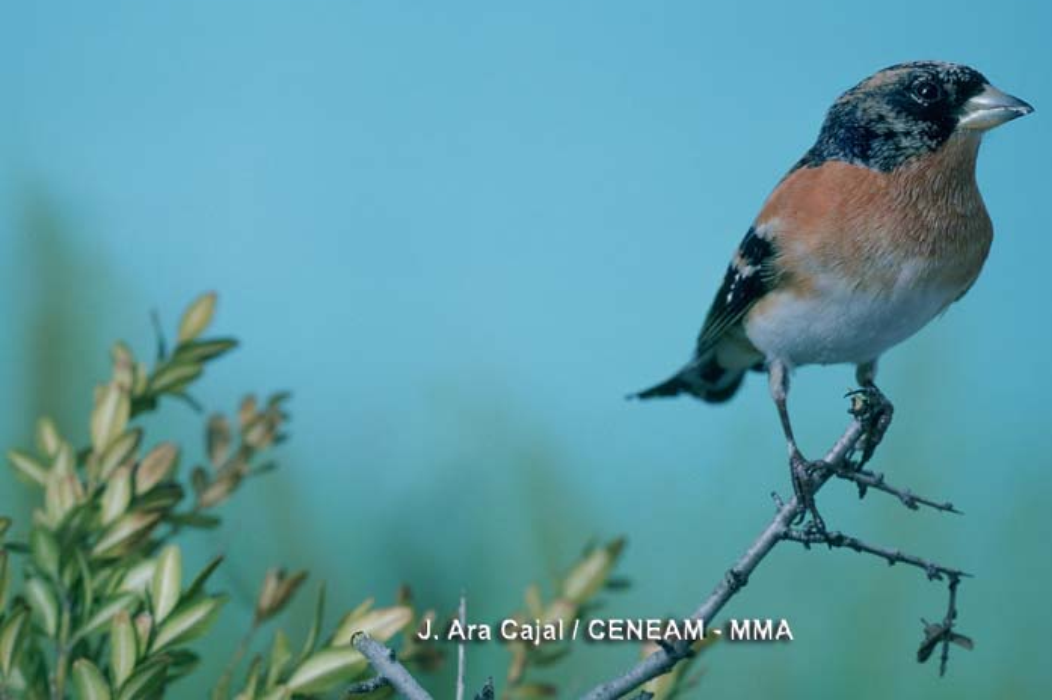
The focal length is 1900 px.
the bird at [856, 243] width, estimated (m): 0.054
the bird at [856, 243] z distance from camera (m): 0.493
